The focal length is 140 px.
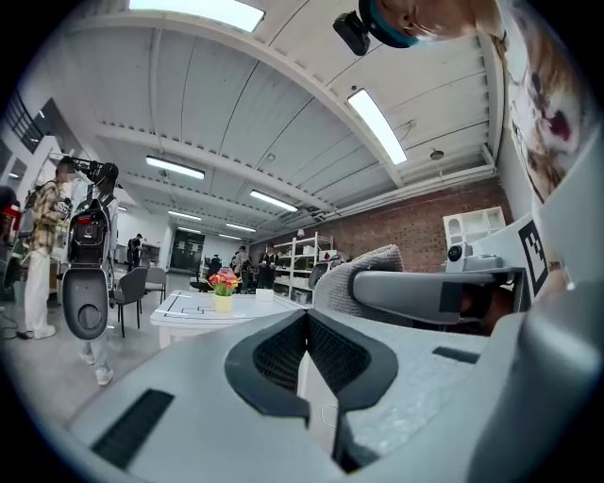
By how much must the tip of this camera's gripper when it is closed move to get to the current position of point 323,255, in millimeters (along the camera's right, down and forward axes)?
(453, 330, 3332)

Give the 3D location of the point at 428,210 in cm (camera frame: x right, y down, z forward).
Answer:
(246.5, -56.9, 227.3)

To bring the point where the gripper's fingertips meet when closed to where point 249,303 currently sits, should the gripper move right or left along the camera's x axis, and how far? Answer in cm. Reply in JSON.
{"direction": "left", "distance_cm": 36.9}

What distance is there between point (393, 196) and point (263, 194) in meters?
2.785

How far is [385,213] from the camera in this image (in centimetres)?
301.4

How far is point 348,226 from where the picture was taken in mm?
3748

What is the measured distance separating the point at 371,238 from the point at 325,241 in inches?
50.94

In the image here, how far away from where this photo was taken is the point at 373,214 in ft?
10.644

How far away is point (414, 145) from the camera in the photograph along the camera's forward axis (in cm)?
169.8

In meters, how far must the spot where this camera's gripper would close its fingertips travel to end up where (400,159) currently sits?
2.400

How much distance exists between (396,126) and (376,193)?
1.904 metres

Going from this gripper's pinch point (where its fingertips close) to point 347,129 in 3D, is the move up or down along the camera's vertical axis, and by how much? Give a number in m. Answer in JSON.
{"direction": "up", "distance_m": 1.655}

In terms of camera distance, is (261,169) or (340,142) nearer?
(340,142)

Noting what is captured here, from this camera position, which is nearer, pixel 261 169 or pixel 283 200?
pixel 261 169

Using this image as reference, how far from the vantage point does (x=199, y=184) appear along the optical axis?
3231 millimetres

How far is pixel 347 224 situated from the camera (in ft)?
12.449

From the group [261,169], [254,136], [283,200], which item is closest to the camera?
[254,136]

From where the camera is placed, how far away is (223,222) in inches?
221.31

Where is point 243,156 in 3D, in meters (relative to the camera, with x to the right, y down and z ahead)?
(-1.157, -1.579, 2.355)

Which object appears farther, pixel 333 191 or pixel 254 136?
pixel 333 191

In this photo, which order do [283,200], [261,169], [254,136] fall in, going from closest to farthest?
[254,136], [261,169], [283,200]

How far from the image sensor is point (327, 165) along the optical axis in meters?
2.553

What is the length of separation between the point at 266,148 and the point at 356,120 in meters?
1.510

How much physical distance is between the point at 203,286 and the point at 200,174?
252.7cm

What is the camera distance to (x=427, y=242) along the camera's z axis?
222.5cm

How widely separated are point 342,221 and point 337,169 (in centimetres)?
164.4

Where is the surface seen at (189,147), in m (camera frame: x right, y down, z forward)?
(-2.072, -1.660, 1.889)
